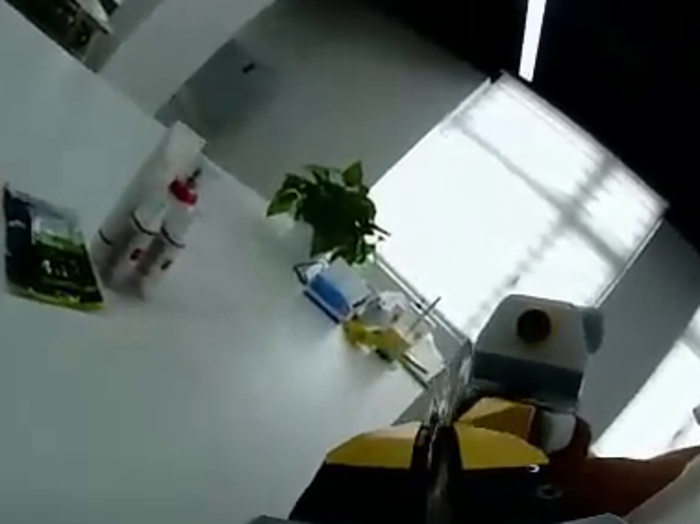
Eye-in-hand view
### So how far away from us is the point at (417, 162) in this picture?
About 2756mm from the camera.

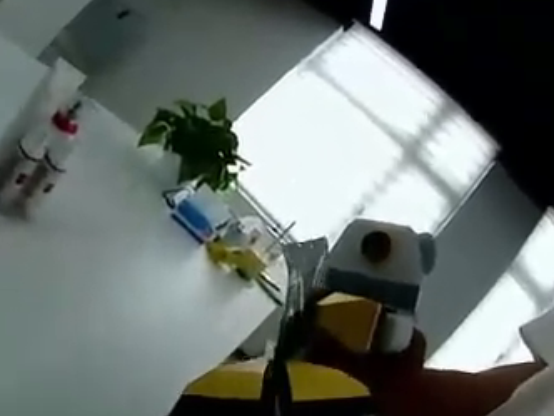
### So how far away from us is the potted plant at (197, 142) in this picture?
About 1195mm from the camera.

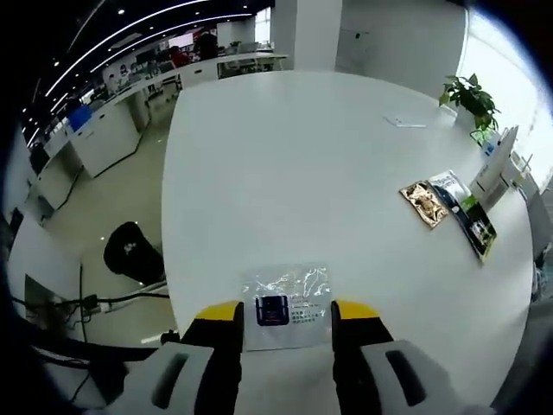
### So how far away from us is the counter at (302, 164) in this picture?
About 199mm from the camera.

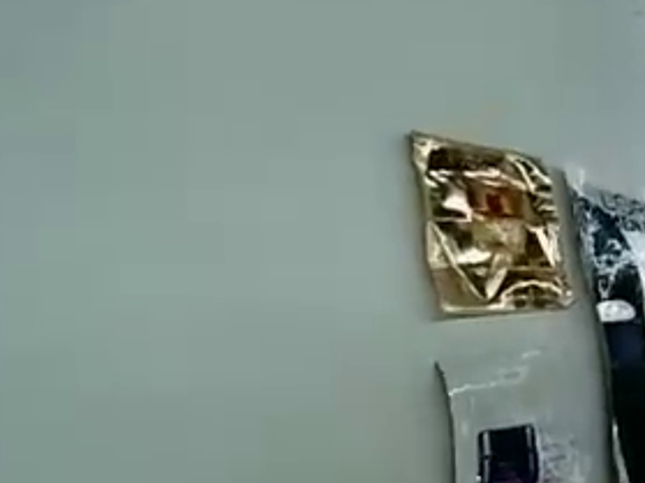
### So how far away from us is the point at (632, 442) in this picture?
About 143mm from the camera.

